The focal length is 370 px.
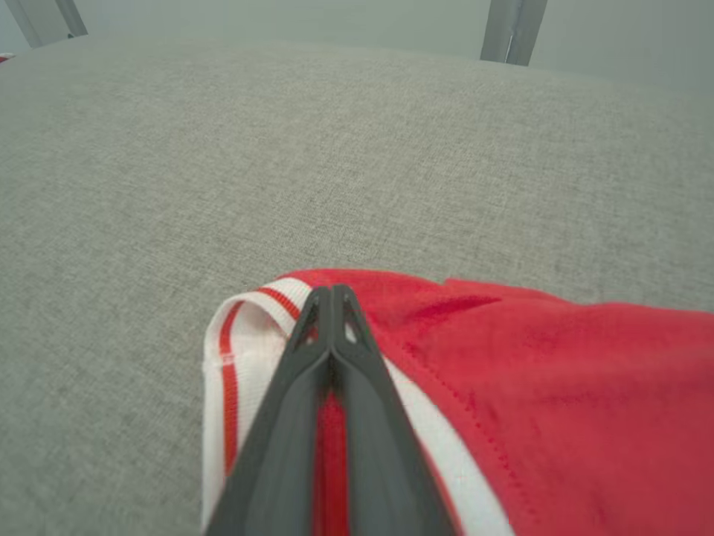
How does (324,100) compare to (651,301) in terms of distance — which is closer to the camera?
(651,301)

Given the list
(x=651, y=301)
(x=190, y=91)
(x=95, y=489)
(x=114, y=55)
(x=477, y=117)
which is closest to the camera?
(x=95, y=489)

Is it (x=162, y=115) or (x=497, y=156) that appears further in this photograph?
(x=162, y=115)

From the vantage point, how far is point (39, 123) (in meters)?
0.233

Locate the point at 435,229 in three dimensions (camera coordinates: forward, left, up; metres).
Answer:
(0.149, -0.031, 0.015)

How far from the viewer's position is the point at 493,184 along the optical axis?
6.53 inches

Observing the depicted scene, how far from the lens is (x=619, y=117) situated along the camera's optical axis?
200 mm

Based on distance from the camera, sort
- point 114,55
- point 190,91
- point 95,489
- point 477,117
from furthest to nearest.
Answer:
point 114,55, point 190,91, point 477,117, point 95,489

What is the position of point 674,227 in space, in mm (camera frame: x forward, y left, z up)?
(146, -119, 15)

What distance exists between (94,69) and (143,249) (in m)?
0.261

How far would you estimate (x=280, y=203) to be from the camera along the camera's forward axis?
0.533 ft

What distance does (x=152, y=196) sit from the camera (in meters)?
0.170

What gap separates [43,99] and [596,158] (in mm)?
378

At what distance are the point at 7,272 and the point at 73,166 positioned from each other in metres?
0.081

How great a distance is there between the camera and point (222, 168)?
0.182 m

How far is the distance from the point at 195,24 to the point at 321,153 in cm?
66.7

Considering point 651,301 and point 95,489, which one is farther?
point 651,301

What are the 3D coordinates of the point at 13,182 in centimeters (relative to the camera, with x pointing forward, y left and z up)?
(18.8, 20.1, 5.0)

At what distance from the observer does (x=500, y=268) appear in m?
0.134

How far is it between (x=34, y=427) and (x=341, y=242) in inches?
4.82

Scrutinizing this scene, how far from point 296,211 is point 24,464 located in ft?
0.423

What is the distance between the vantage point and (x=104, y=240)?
0.502 feet

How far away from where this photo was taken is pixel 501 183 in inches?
6.51
